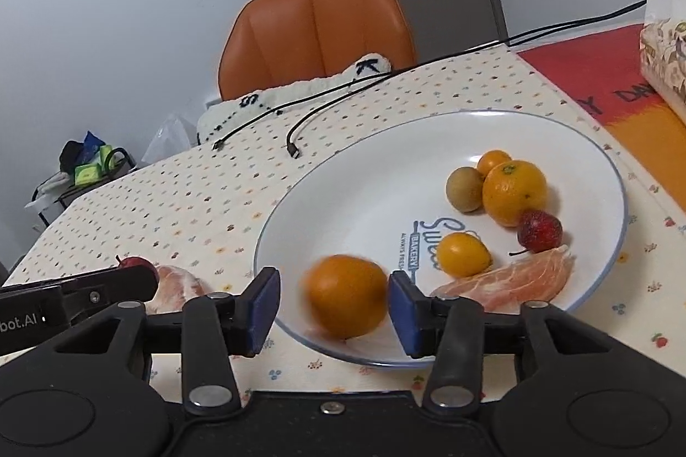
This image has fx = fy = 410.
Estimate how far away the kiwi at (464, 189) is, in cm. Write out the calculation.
Real size ≈ 2.8 cm
Endpoints: (464, 167), (464, 213)
Apparent size = 213 - 167 = 46 px
Depth = focal length · real size / apparent size = 410 · 2.8 / 46 = 25.0 cm
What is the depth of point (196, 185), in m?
0.456
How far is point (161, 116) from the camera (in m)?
1.826
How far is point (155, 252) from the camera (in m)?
0.357
